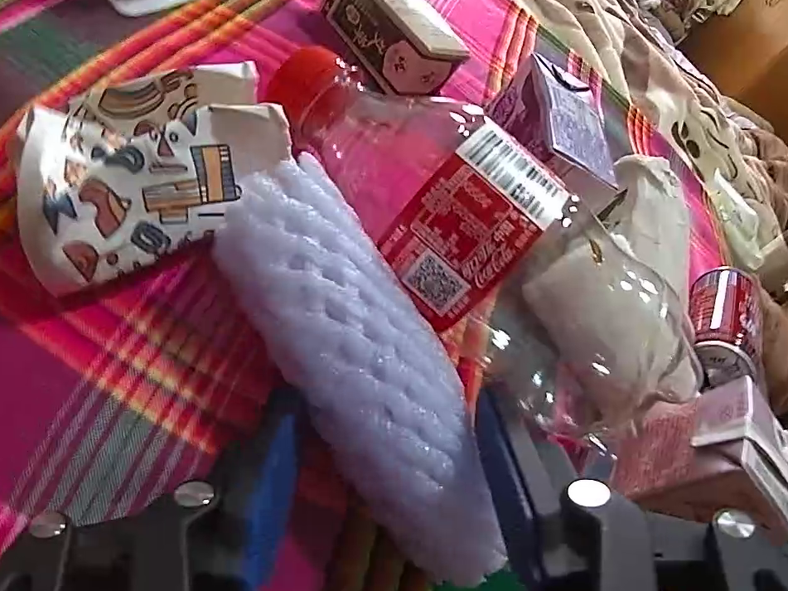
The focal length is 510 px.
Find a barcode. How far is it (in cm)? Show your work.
Pixel: (493, 153)
Endpoints: (472, 134), (559, 214)
Apparent size = √((559 - 472)² + (214 - 134)²) = 118 px
Real size ≈ 3.0 cm
Distance from the camera = focal length × real size / apparent size = 510 × 3.0 / 118 = 13.0 cm
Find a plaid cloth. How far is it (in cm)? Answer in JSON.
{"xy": [24, 423], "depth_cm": 8.8}
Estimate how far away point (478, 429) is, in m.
0.112
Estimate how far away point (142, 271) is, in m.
0.122
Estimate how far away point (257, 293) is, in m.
0.115
